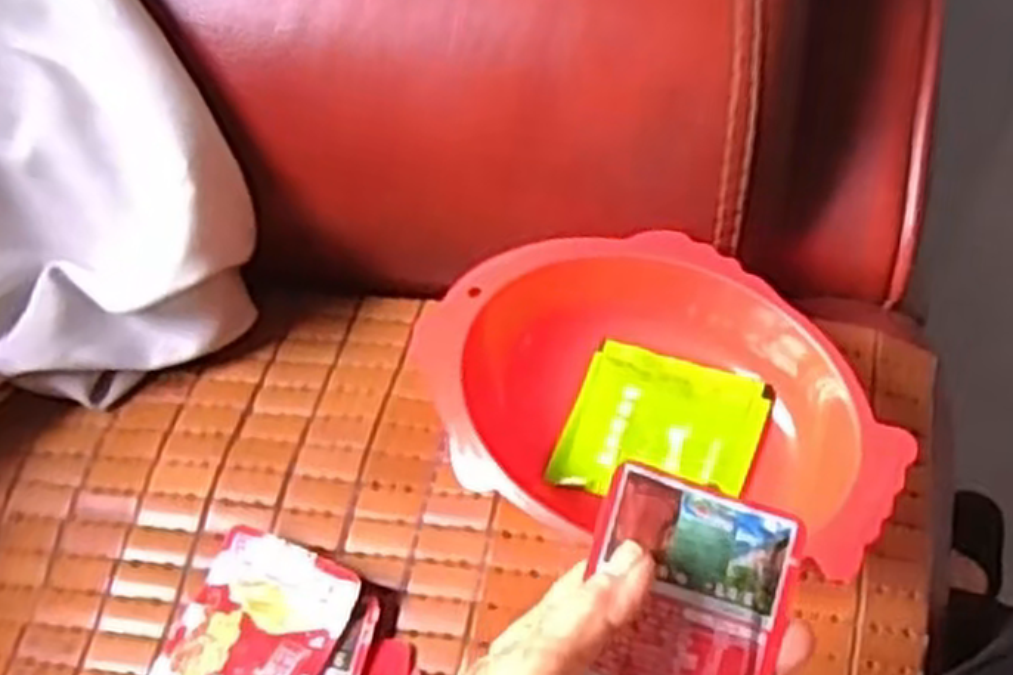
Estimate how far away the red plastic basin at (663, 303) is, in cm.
53.9
